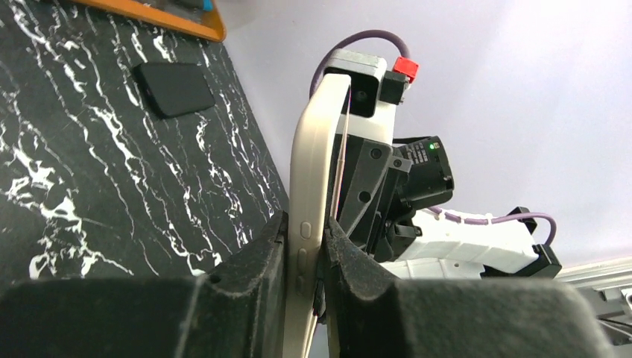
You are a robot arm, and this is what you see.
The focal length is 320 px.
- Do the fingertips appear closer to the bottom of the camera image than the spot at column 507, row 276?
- No.
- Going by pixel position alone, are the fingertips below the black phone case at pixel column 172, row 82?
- Yes.
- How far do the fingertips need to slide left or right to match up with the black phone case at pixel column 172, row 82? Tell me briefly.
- Estimate: 7.8 in to the left.
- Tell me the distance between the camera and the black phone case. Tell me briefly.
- It's 18.2 in away.
